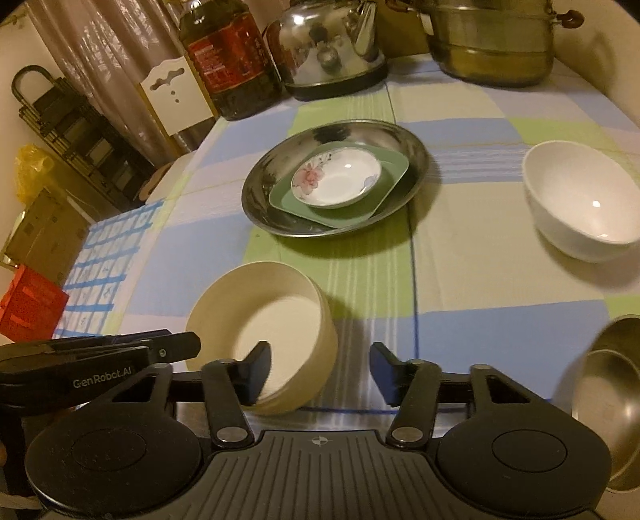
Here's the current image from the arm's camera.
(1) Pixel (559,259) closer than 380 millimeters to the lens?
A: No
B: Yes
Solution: B: Yes
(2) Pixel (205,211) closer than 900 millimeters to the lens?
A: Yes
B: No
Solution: A: Yes
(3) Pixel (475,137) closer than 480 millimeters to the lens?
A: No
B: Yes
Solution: B: Yes
